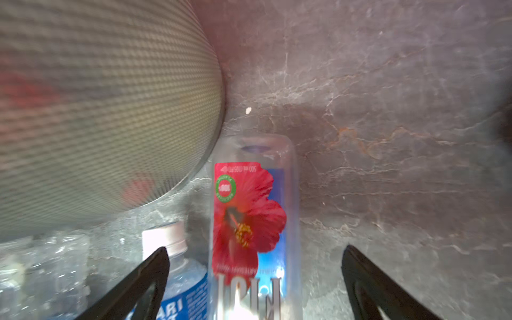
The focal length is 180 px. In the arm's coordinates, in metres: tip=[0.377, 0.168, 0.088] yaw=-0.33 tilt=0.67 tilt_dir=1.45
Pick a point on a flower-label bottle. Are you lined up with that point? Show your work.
Flower-label bottle: pixel (249, 216)
Where the gripper would land if lowered straight down: (256, 254)
Offset right in the image ≈ -0.005 m
Offset up in the image ≈ 0.020 m
Image right, in the arm's axes = (cos(yaw), sin(yaw)) = (cos(-0.33), sin(-0.33)) = (0.946, -0.324)
Image up, in the arm's axes = (-sin(yaw), cos(yaw)) = (0.324, 0.946)
Move = offset right · image right + offset up · image up = -0.005 · (0.946, -0.324) + 0.020 · (0.324, 0.946) = (0.002, 0.021) m
Target = tip + move = (0.377, 0.168) + (0.002, 0.021) = (0.379, 0.189) m
Distance to move = √(0.002² + 0.021²) = 0.021 m
Lined up (within 0.02 m)? 0.021 ≥ 0.02, so no
